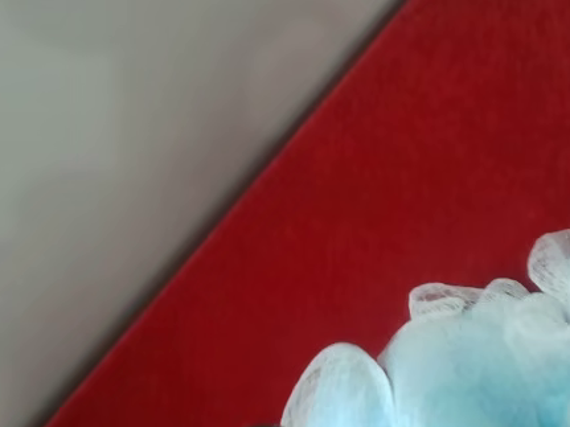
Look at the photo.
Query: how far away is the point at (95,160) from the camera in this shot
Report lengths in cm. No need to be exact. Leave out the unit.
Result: 29
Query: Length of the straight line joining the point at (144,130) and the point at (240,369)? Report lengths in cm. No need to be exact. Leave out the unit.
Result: 10
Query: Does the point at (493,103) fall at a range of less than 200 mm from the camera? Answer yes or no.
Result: No.
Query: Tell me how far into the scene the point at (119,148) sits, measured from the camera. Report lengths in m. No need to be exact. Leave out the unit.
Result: 0.29
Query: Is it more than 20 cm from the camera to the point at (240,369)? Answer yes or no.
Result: Yes.
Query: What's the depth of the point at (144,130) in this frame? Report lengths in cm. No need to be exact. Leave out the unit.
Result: 30
